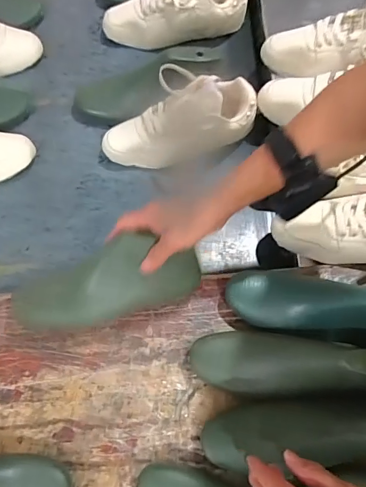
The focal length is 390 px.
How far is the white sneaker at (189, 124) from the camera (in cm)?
63.4
